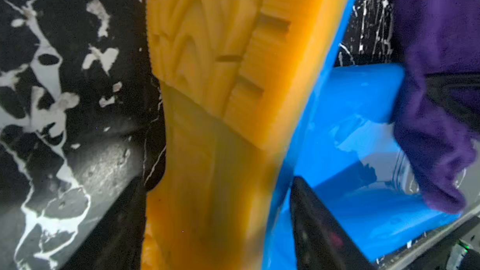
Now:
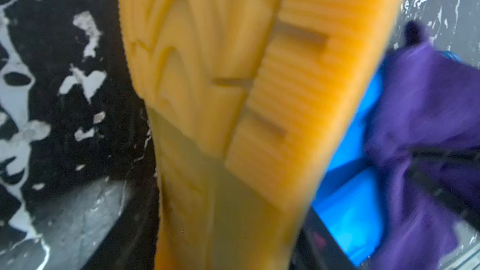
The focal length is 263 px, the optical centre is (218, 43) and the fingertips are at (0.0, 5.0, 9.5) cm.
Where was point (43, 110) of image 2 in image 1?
[72, 83]
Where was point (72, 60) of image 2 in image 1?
[90, 40]
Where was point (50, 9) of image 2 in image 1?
[67, 0]
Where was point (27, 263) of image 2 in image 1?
[74, 208]
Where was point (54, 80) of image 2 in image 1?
[78, 58]
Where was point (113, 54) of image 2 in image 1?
[122, 33]
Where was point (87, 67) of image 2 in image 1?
[102, 46]
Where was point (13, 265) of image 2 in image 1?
[64, 210]
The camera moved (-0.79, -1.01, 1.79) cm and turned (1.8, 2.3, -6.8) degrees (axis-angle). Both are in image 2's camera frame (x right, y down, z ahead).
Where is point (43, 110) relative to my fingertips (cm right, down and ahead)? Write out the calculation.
Match in image 1: (72, 83)
Lens distortion: small
Without the rotation = (72, 83) rotated by (-1.8, -2.3, 6.8) degrees = (53, 74)
Parallax in y = 74 - 110 = -36 px
Pixels from centre = 74 - 43 = 31 px
Depth = (focal length × move down - pixels from centre × move ahead) / parallax = (263 × (-1.01) - 31 × 1.79) / (-36) = (-265.63 - 55.49) / (-36) = -321.12 / (-36) = 8.9 cm
Right of the camera = (x - centre x) × depth / focal length = (43 - 218) × 8.9 / 263 = -5.9 cm
Down from the camera = (y - centre y) × depth / focal length = (110 - 43) × 8.9 / 263 = 2.3 cm
From the fingertips = (right, down, depth) - fingertips = (-5.9, 2.3, 8.9) - (0.0, 5.0, 9.5) = (-5.9, -2.7, -0.6) cm
Would closing now pinch that exact spot? no
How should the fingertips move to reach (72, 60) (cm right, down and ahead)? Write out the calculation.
Match in image 1: (90, 40)
Lens distortion: small
Without the rotation = (90, 40) rotated by (-1.8, -2.3, 6.8) degrees = (78, 32)
Parallax in y = 32 - 60 = -28 px
Pixels from centre = 32 - 43 = -11 px
Depth = (focal length × move down - pixels from centre × move ahead) / parallax = (263 × (-1.01) - (-11) × 1.79) / (-28) = (-265.63 - (-19.69)) / (-28) = -245.94 / (-28) = 8.8 cm
Right of the camera = (x - centre x) × depth / focal length = (72 - 218) × 8.8 / 263 = -4.9 cm
Down from the camera = (y - centre y) × depth / focal length = (60 - 43) × 8.8 / 263 = 0.6 cm
From the fingertips = (right, down, depth) - fingertips = (-4.9, 0.6, 8.8) - (0.0, 5.0, 9.5) = (-4.9, -4.4, -0.7) cm
Would closing now pinch that exact spot? no
